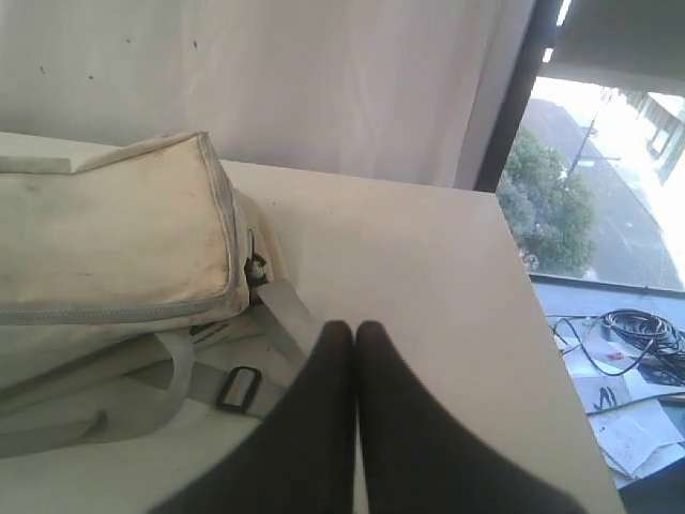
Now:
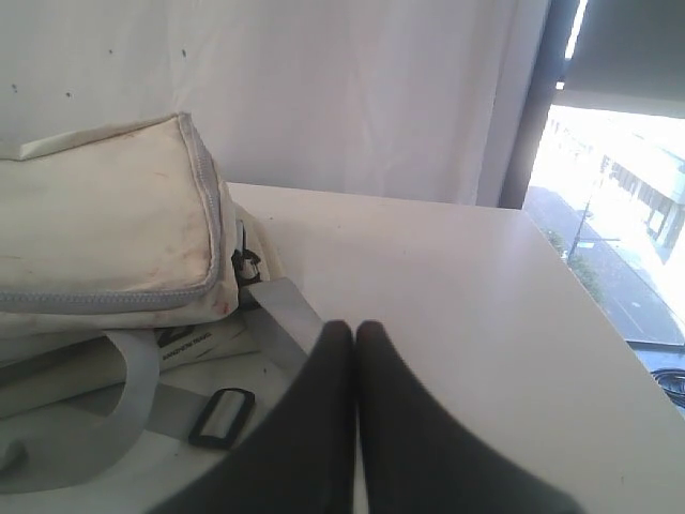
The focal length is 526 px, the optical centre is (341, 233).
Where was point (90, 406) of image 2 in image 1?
[143, 378]
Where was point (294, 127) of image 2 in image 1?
[294, 112]
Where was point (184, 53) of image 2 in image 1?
[195, 44]
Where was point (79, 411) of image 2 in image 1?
[136, 383]
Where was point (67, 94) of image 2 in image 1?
[90, 77]
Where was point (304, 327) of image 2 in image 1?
[299, 324]
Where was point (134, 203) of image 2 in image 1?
[167, 220]
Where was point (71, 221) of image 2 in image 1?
[119, 236]
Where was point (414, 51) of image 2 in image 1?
[405, 49]
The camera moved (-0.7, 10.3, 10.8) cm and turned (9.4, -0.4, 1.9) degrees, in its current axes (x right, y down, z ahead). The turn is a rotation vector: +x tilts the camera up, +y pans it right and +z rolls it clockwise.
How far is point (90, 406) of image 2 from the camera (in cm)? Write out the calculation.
Match in image 1: (143, 378)
Lens distortion: small
Without the rotation = (143, 378) rotated by (-9.4, 0.4, -1.9) degrees = (142, 483)
Parallax in y = 483 - 406 = 77 px
Pixels from centre = 483 - 233 = 250 px
Depth = (focal length * move down - pixels from centre * move ahead) / parallax = (526 * 10.3 - 250 * 10.8) / 77 = (5417.8 - 2700) / 77 = 2717.8 / 77 = 35.3 cm
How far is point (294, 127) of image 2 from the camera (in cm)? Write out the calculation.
Match in image 1: (294, 112)
Lens distortion: small
Without the rotation = (294, 112) rotated by (-9.4, 0.4, -1.9) degrees = (296, 202)
Parallax in y = 202 - 127 = 75 px
Pixels from centre = 202 - 233 = -31 px
Depth = (focal length * move down - pixels from centre * move ahead) / parallax = (526 * 10.3 - (-31) * 10.8) / 75 = (5417.8 - (-334.8)) / 75 = 5752.6 / 75 = 76.7 cm
